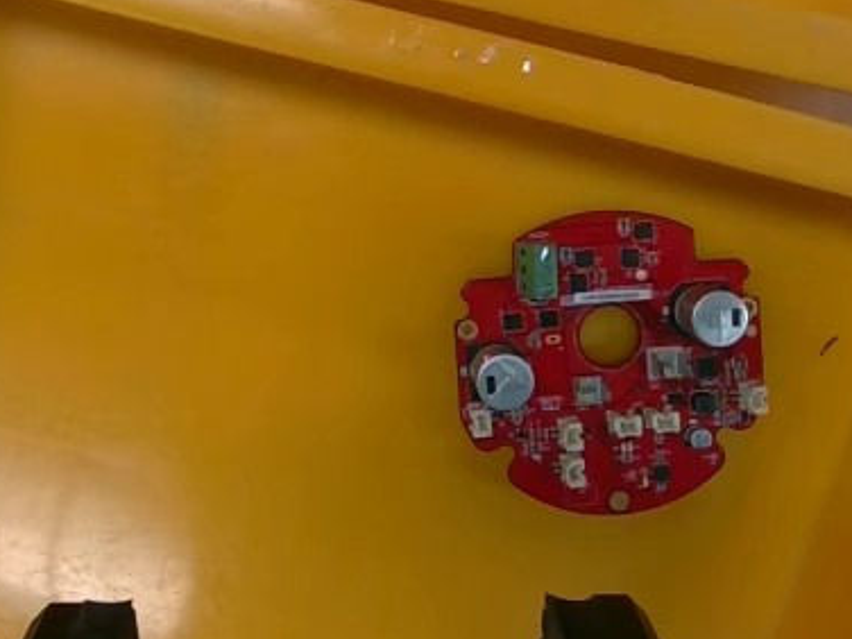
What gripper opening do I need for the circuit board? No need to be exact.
4 in
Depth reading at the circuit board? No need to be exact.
11 in
